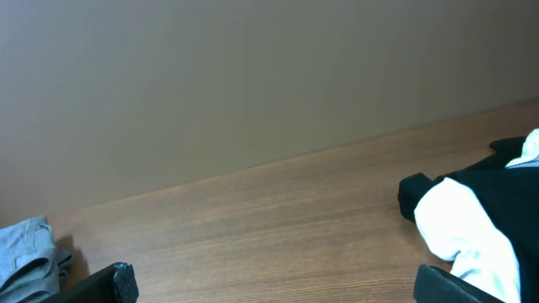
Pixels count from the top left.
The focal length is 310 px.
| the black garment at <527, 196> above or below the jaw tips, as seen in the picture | Above |
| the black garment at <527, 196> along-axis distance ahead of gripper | 208 mm |
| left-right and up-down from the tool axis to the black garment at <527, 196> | Right by 266 mm; down by 91 mm |
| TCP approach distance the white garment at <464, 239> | 159 mm |
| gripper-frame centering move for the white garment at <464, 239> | Right by 176 mm; down by 109 mm |
